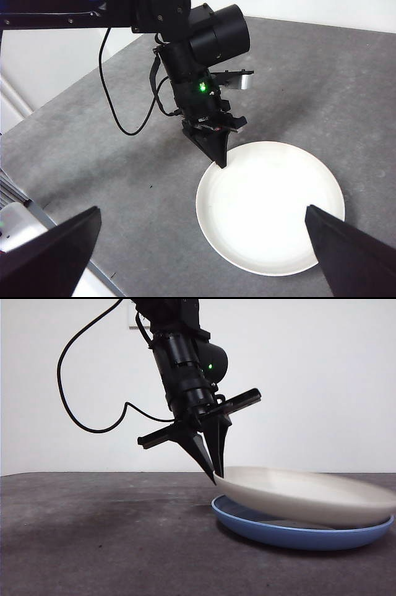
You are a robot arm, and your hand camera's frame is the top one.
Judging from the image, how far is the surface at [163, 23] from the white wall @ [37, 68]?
~48.8 inches.

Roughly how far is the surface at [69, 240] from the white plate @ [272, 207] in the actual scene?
~14.6 inches.

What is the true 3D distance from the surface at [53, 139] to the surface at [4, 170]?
~4.9 inches.

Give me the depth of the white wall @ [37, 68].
~51.1 inches.

